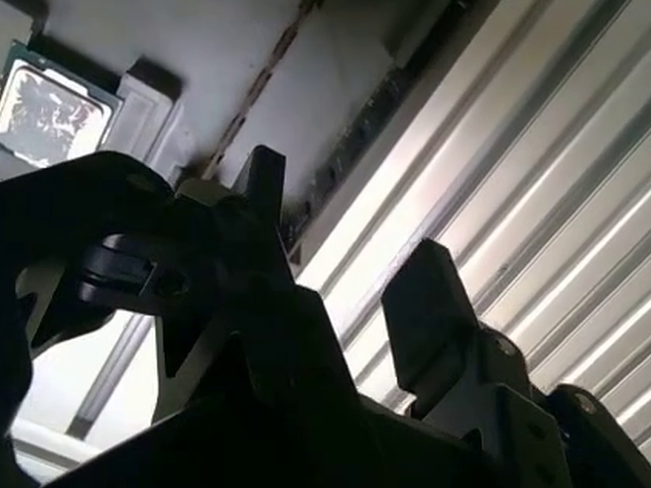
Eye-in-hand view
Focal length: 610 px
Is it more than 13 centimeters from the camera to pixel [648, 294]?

Yes.

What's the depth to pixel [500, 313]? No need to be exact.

Depth: 26 centimeters.

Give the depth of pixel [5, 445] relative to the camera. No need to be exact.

Close to 7 centimeters.

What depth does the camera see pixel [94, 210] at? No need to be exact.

Pixel [94, 210] sits about 10 centimeters away.

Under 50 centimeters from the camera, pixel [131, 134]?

Yes.

